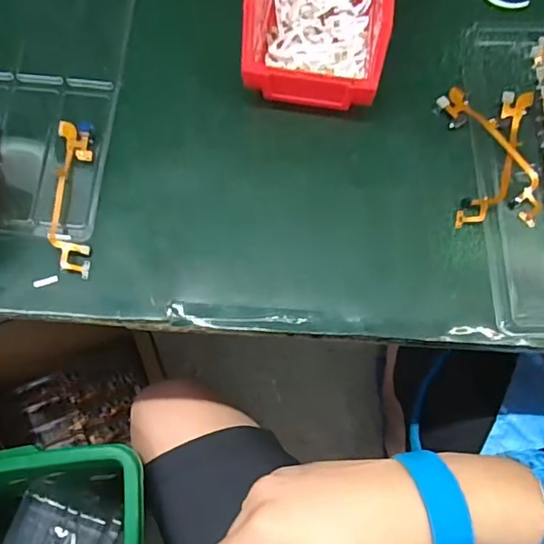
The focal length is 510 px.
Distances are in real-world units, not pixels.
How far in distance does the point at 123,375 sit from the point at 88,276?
606mm

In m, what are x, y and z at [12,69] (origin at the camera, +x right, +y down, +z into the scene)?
(-0.222, -0.167, 0.464)

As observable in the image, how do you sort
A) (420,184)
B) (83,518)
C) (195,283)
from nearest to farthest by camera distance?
(195,283) → (420,184) → (83,518)

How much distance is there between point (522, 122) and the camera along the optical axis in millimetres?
446

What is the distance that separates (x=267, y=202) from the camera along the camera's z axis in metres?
0.41

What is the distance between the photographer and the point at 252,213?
0.41 metres

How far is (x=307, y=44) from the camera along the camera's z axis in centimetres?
46.9

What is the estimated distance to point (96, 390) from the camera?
0.94 m

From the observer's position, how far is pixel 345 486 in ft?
0.77

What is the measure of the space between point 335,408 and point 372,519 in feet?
2.85

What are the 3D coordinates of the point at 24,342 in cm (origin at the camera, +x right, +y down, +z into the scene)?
(-45.4, 13.5, 91.9)

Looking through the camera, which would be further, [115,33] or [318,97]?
[115,33]

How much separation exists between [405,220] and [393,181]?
0.03m

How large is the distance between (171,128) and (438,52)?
24.3cm

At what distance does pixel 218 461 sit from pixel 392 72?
399 mm

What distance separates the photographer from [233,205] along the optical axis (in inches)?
16.10

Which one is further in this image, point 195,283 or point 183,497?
point 183,497

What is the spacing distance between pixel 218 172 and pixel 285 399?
0.74 meters

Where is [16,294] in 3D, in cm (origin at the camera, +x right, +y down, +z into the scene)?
(-19.3, 2.0, 38.4)

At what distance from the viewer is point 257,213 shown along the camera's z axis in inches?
15.97

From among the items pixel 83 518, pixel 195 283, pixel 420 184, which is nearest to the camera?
pixel 195 283

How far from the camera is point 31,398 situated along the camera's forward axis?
0.95 metres
